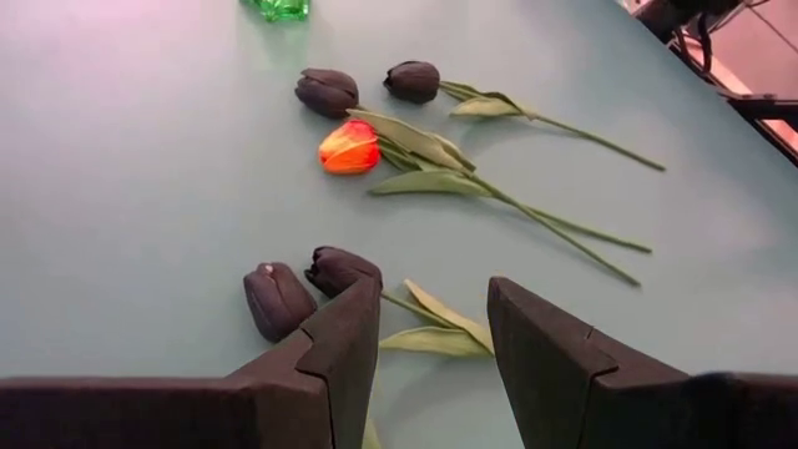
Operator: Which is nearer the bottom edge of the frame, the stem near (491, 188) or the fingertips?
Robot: The fingertips.
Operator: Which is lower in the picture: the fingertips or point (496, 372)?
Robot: Point (496, 372).
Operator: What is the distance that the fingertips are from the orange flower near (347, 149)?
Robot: About 196 mm.
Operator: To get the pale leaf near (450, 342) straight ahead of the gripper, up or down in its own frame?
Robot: Down.
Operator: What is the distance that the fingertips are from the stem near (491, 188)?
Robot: About 236 mm.
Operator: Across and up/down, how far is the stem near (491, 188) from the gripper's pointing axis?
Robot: Right by 63 mm / down by 28 mm.
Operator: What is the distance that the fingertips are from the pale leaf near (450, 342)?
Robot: About 155 mm.
